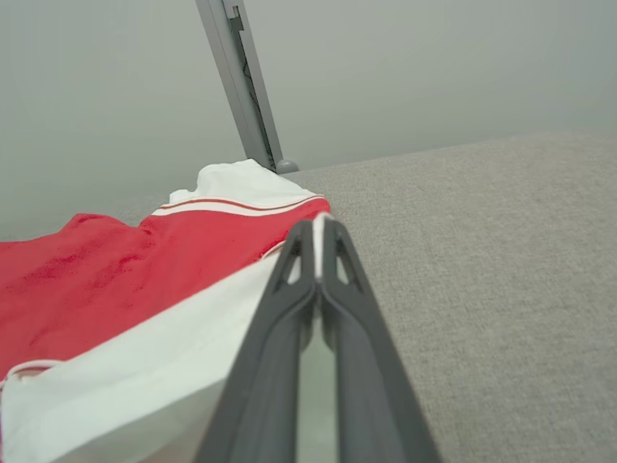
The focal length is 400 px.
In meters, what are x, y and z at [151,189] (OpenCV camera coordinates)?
(-0.292, -0.080, 0.745)

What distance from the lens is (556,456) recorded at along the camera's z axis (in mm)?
154

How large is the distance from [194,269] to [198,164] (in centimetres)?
47.5

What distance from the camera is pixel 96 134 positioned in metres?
0.694

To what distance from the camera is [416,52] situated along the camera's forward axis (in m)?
0.594

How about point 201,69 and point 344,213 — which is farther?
point 201,69

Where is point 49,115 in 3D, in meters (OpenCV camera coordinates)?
(-0.445, -0.200, 0.679)

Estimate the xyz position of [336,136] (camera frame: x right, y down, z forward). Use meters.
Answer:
(0.049, -0.167, 0.685)

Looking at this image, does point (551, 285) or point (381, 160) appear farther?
point (381, 160)

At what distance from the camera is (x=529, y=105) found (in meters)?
0.623

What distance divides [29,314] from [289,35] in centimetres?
50.4

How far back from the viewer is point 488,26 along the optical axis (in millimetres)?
564

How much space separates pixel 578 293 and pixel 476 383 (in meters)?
0.084

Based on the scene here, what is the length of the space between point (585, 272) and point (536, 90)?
503 millimetres

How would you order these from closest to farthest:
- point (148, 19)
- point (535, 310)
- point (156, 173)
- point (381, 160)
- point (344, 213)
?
point (535, 310)
point (344, 213)
point (381, 160)
point (148, 19)
point (156, 173)

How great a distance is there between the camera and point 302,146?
0.700m

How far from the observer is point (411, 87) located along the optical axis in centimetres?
62.5

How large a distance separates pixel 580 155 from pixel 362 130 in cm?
38.6

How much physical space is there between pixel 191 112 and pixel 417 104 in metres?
0.377

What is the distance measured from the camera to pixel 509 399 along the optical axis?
0.175 m

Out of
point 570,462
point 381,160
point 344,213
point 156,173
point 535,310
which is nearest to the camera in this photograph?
point 570,462

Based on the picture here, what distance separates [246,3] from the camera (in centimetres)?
57.6
